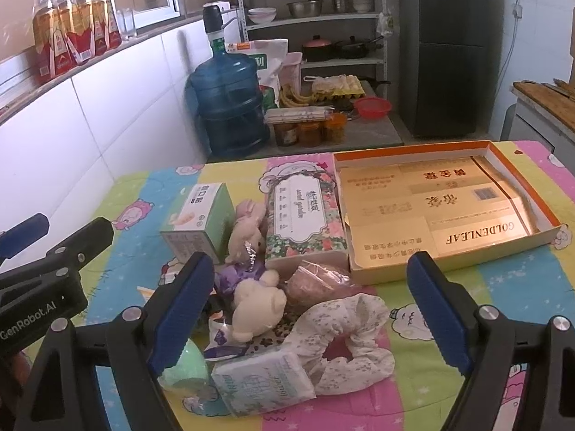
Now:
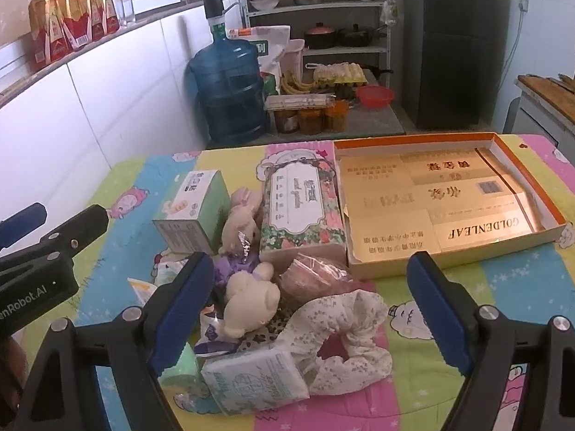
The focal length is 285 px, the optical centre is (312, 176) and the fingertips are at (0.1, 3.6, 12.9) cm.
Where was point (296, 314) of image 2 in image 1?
[302, 318]
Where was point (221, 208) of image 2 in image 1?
[226, 219]
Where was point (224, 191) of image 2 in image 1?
[229, 204]
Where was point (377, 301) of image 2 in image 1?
[379, 304]
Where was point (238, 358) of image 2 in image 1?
[246, 361]
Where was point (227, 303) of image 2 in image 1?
[235, 309]
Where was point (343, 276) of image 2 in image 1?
[346, 281]
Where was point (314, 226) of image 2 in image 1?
[316, 235]
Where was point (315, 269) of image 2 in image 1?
[319, 274]
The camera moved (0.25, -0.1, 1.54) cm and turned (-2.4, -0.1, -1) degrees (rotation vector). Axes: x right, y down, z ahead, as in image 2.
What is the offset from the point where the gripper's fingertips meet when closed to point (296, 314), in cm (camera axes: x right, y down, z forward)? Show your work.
Match in image 1: (302, 318)
Lens distortion: too large to triangulate
Estimated depth ≈ 22.8 cm
Right of the camera ≈ -1.3 cm
Down from the camera ≈ 12.1 cm
Offset = (right, down, depth) - fingertips = (-1.3, 12.1, 22.8) - (0.1, 3.6, 12.9) = (-1.4, 8.5, 9.9) cm
If I closed now, would that point be between the fingertips? no
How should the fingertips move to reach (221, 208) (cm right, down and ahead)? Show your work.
Match in image 1: (226, 219)
Lens distortion: small
With the camera's turn undone = (226, 219) rotated by (2.4, 0.1, 1) degrees = (226, 205)
Parallax in x = 226 - 221 = 5 px, too small to triangulate
Estimated depth ≈ 34.9 cm
Right of the camera ≈ -11.6 cm
Down from the camera ≈ 4.1 cm
Offset = (right, down, depth) - fingertips = (-11.6, 4.1, 34.9) - (0.1, 3.6, 12.9) = (-11.7, 0.5, 22.0) cm
If I closed now, would that point be between the fingertips? no
